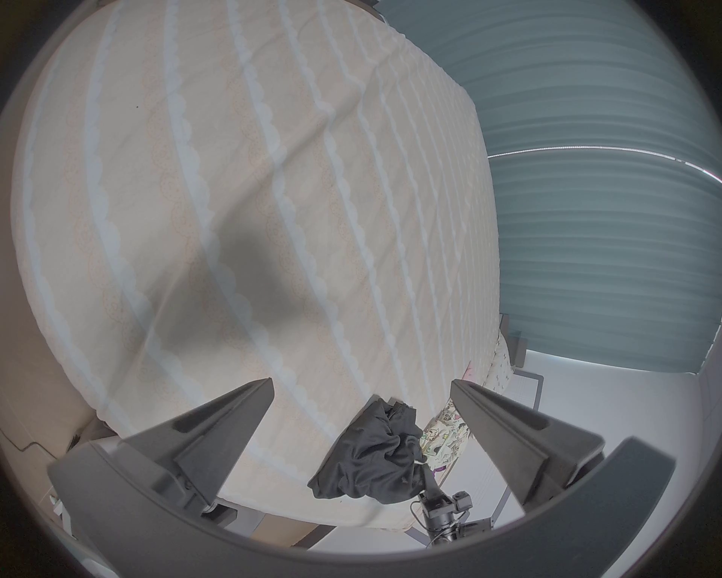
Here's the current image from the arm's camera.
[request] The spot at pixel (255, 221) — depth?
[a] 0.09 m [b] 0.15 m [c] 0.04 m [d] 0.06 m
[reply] b
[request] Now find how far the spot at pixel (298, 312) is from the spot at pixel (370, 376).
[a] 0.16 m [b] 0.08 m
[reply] a
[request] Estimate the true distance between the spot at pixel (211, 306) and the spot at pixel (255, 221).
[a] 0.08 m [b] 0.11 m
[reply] a
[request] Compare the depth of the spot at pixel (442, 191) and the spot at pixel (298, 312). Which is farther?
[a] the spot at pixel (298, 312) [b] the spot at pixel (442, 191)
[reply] b
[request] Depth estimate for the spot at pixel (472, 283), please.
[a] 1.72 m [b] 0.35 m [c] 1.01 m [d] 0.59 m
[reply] d
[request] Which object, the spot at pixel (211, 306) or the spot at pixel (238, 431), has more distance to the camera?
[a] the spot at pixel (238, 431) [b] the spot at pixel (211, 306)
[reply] b
